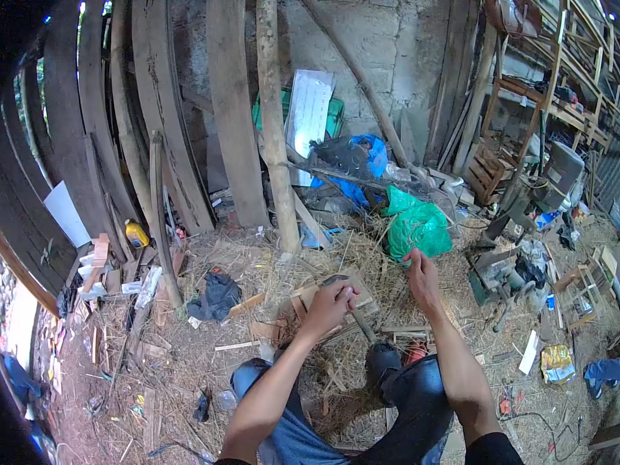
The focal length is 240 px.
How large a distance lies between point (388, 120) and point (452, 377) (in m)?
1.387

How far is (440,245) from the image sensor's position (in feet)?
3.155

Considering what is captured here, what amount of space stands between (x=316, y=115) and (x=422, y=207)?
0.741m

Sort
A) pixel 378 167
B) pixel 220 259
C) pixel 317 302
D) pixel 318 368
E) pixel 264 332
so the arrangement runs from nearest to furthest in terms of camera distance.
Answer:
pixel 317 302 < pixel 318 368 < pixel 264 332 < pixel 220 259 < pixel 378 167

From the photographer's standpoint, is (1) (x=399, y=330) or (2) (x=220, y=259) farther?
(2) (x=220, y=259)

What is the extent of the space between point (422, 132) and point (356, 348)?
1428mm

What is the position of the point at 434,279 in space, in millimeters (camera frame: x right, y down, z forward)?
(240, 91, 411)

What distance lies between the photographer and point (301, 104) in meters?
1.180

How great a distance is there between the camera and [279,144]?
869 mm

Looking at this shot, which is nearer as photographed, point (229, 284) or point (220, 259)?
point (229, 284)

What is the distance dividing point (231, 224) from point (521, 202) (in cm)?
138.3

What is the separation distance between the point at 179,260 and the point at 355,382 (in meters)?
1.023

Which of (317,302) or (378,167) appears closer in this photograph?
(317,302)

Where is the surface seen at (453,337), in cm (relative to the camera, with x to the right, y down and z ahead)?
(24.3, 18.2, 32.8)

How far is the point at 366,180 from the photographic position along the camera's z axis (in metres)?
1.087

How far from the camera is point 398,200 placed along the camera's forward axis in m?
1.005

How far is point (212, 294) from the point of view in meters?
0.940

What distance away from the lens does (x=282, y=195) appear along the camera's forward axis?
3.126ft

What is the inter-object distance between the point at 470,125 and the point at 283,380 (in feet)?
5.419

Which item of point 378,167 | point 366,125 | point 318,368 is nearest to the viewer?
point 318,368

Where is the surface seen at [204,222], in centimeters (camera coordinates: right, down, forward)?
(-58.3, -5.7, 123.2)

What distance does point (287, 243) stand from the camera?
3.421ft

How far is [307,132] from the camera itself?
4.063ft
